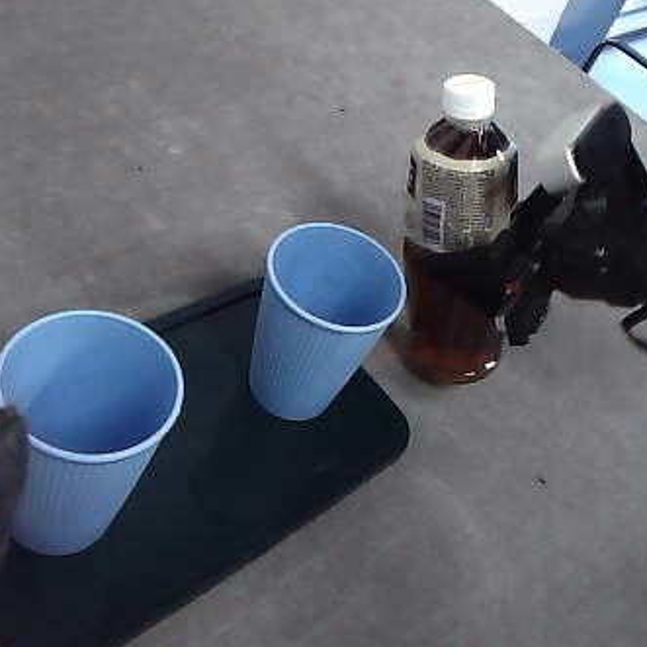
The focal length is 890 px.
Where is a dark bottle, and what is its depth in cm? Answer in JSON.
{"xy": [464, 165], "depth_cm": 52.3}
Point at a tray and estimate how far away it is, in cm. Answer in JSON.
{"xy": [237, 475], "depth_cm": 52.4}
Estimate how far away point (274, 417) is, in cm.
56.3
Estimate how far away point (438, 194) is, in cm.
53.8
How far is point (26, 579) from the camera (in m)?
0.44
